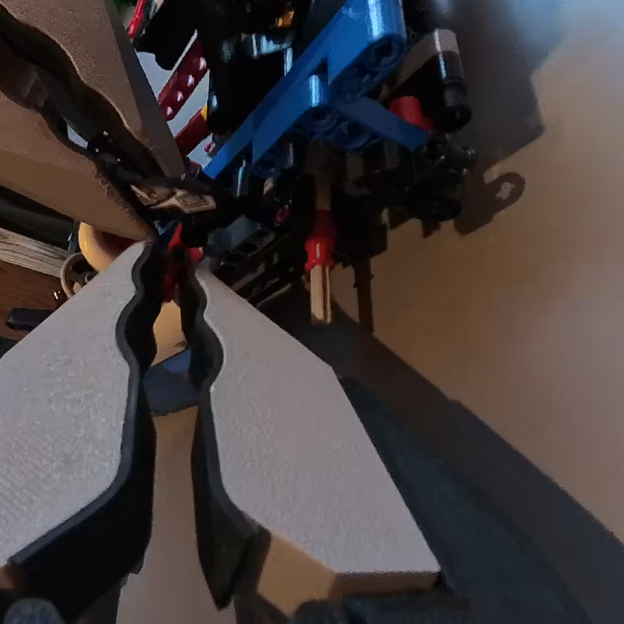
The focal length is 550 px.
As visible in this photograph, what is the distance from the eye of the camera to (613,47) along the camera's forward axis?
0.403ft

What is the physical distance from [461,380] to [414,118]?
5.6cm

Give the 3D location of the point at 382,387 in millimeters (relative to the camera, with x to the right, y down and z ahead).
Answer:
(15, 18, 140)

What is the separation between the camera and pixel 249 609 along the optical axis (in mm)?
149

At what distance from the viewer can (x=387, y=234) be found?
15.5 cm

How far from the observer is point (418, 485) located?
0.265 feet

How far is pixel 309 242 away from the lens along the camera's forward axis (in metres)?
0.147

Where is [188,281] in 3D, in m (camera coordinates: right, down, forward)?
(-0.028, -0.007, 0.121)

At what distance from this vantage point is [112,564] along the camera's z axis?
0.067 meters

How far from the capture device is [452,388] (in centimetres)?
12.6

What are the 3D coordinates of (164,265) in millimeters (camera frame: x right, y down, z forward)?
(-36, -11, 130)

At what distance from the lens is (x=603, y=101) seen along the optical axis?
4.76 inches

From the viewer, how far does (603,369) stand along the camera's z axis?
0.105 metres
